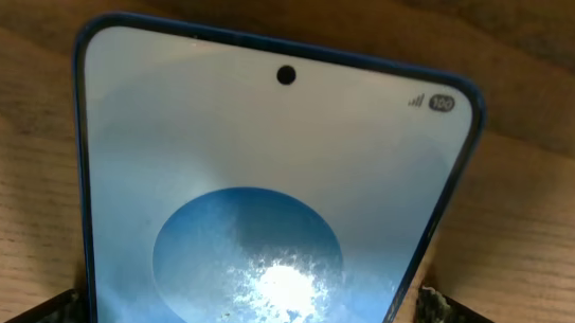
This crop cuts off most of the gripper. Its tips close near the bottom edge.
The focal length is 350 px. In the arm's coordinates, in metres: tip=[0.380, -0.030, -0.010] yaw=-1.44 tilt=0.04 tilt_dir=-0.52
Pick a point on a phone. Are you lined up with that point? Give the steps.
Phone: pixel (274, 149)
Where the gripper would land: (254, 312)
Gap right in the picture ≈ 0.003 m
Gap up in the picture ≈ 0.050 m
Picture right, in the arm's axes = (cos(yaw), sin(yaw)) = (cos(-1.44), sin(-1.44)) = (0.130, -0.991)
Picture up, in the arm's axes = (-sin(yaw), cos(yaw)) = (0.991, 0.130)
Move = gap right * picture right + gap up * picture up = 0.003 * (0.130, -0.991) + 0.050 * (0.991, 0.130) = (0.050, 0.004) m
New position = tip + move = (0.380, -0.030) + (0.050, 0.004) = (0.430, -0.026) m
Length of the move = sqrt(0.050^2 + 0.004^2) = 0.050 m
Lined up (within 0.02 m)? 0.050 >= 0.02, so no
